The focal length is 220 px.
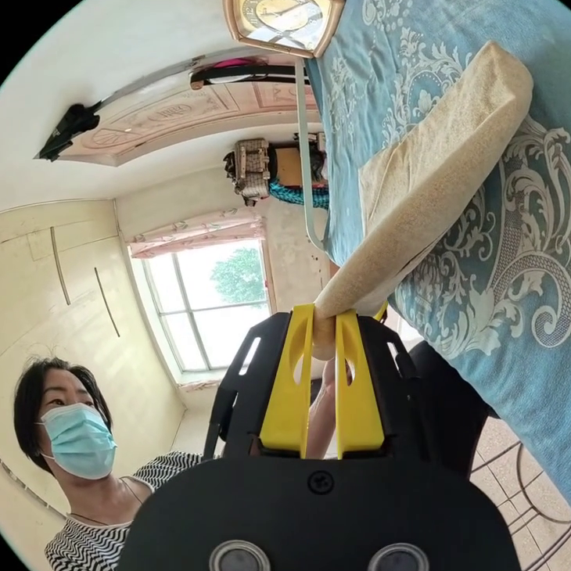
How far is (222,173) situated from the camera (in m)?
3.05

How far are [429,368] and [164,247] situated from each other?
4.00 m

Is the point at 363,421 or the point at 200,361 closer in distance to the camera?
the point at 363,421

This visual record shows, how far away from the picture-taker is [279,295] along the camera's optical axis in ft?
12.33

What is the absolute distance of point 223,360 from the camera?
4.41 metres

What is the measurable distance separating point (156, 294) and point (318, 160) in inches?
144.49

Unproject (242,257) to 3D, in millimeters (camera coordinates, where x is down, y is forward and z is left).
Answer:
(-463, 3642, 711)

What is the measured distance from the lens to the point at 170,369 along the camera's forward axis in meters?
4.09

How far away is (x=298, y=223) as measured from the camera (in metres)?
3.36

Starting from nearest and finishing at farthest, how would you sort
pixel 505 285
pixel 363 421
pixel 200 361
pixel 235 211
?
pixel 363 421 < pixel 505 285 < pixel 235 211 < pixel 200 361

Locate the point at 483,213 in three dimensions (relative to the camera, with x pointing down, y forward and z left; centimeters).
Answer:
(-9.2, 17.8, -21.8)

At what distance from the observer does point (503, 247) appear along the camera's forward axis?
0.505 ft

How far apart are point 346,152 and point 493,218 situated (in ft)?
2.01

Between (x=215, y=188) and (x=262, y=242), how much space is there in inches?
43.46

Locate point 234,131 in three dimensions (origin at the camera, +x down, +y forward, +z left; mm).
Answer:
(-1517, 1891, 550)

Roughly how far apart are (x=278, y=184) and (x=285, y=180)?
0.10 meters

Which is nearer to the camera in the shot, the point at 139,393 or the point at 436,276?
the point at 436,276

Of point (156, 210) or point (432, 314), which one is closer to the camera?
point (432, 314)

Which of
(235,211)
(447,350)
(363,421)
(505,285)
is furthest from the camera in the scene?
(235,211)

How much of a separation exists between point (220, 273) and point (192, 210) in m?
1.15

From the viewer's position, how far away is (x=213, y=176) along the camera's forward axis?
3.08 metres

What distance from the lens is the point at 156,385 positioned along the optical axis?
3757mm

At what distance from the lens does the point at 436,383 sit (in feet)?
0.93
